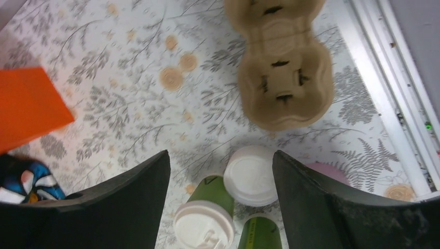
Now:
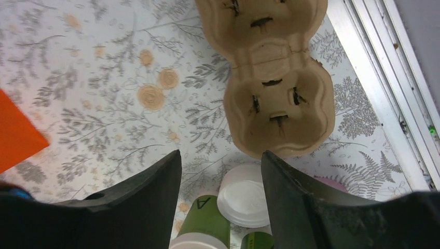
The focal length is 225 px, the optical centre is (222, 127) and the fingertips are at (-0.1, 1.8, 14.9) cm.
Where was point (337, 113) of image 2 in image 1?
[337, 100]
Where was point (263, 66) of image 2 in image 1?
[273, 42]
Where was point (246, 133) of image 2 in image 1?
[255, 104]
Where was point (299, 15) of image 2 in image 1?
[304, 3]
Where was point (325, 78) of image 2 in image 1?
[326, 54]
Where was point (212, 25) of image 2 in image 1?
[233, 7]
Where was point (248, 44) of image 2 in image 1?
[261, 24]
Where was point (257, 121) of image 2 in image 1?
[265, 99]
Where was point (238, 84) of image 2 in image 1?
[251, 59]
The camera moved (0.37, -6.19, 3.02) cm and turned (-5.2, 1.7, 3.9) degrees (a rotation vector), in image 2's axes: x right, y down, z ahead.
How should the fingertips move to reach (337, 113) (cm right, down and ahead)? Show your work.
In image 1: (337, 100)
Lens distortion: small
Corrected for the turn = (337, 100) rotated by (5.2, -1.7, -3.9) degrees = (328, 72)
Parallax in y = 72 − 113 = -41 px
Pixels from centre = 72 − 127 = -55 px
Depth = (focal length × move down − pixels from centre × move ahead) ÷ parallax = (225 × (-6.19) − (-55) × 3.02) ÷ (-41) = (-1392.75 − (-166.1)) ÷ (-41) = -1226.65 ÷ (-41) = 29.9 cm
Right of the camera = (x − centre x) × depth ÷ focal length = (337 − 222) × 29.9 ÷ 225 = 15.3 cm
Down from the camera = (y − centre y) × depth ÷ focal length = (113 − 127) × 29.9 ÷ 225 = -1.9 cm
Offset = (right, down, depth) − fingertips = (15.3, -1.9, 29.9) − (-0.1, 1.8, 14.9) = (15.4, -3.7, 15.0) cm
Between the fingers? no
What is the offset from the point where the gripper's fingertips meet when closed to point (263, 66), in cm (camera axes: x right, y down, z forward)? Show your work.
In image 1: (273, 42)
Lens distortion: small
Corrected for the turn = (273, 42) rotated by (5.2, -1.7, -3.9) degrees = (261, 15)
Parallax in y = 15 − 66 = -51 px
Pixels from centre = 15 − 127 = -112 px
Depth = (focal length × move down − pixels from centre × move ahead) ÷ parallax = (225 × (-6.19) − (-112) × 3.02) ÷ (-51) = (-1392.75 − (-338.24)) ÷ (-51) = -1054.51 ÷ (-51) = 20.7 cm
Right of the camera = (x − centre x) × depth ÷ focal length = (263 − 222) × 20.7 ÷ 225 = 3.8 cm
Down from the camera = (y − centre y) × depth ÷ focal length = (66 − 127) × 20.7 ÷ 225 = -5.6 cm
Offset = (right, down, depth) − fingertips = (3.8, -5.6, 20.7) − (-0.1, 1.8, 14.9) = (3.9, -7.4, 5.8) cm
Between the fingers? no
